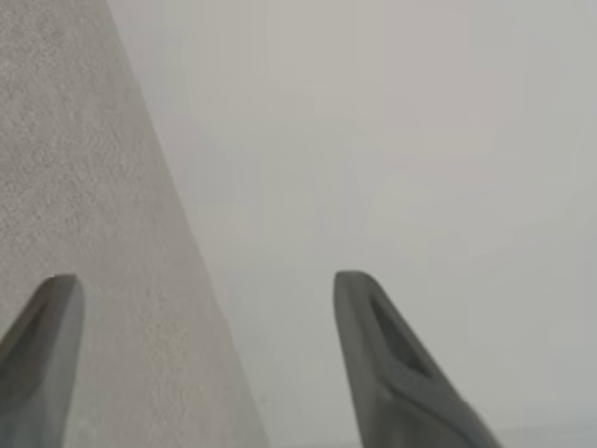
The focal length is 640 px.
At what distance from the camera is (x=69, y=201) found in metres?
0.254

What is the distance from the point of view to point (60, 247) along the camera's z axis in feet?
0.789

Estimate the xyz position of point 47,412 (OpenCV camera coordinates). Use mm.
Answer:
(-34, 25, 83)

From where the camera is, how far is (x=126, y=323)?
28.7 centimetres

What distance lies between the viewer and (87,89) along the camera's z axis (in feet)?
0.972

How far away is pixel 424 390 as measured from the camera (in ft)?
0.260

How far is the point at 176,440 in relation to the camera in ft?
1.059

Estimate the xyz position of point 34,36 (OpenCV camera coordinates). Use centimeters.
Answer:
(-11.1, -7.9, 25.1)

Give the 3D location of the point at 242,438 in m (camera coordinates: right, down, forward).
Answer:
(-0.040, 0.151, 0.455)

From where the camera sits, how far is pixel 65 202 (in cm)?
25.1

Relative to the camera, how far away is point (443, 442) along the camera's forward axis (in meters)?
0.074

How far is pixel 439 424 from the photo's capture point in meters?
0.075
